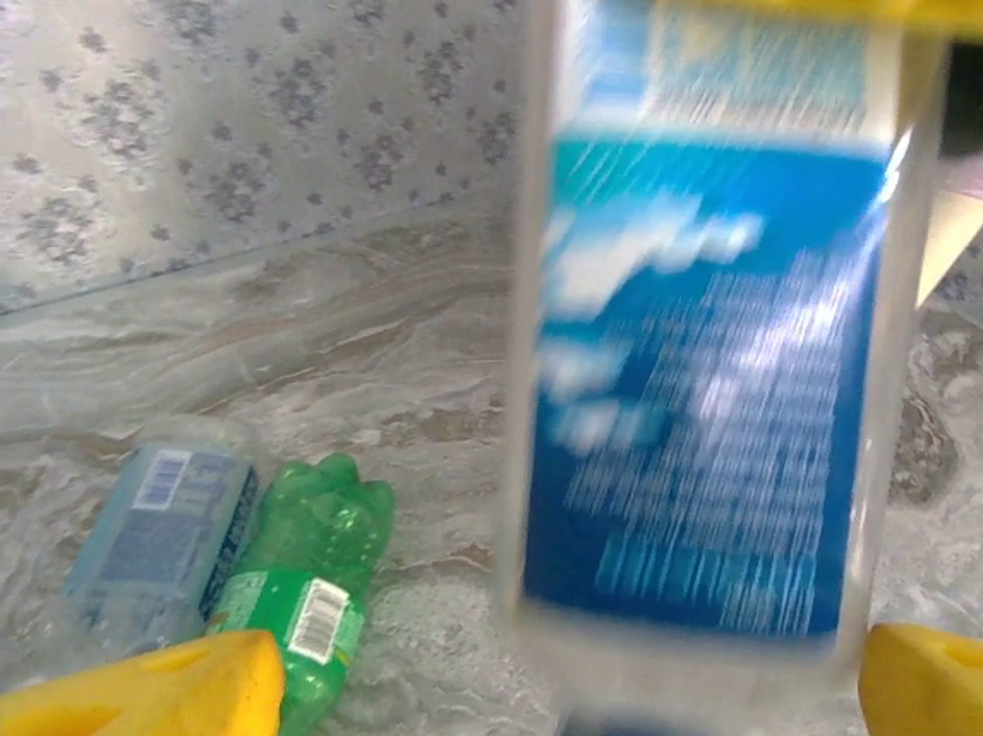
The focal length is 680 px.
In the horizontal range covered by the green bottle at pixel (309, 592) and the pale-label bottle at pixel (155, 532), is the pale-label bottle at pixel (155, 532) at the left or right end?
left
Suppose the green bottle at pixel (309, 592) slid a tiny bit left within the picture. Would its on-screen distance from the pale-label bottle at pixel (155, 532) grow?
no
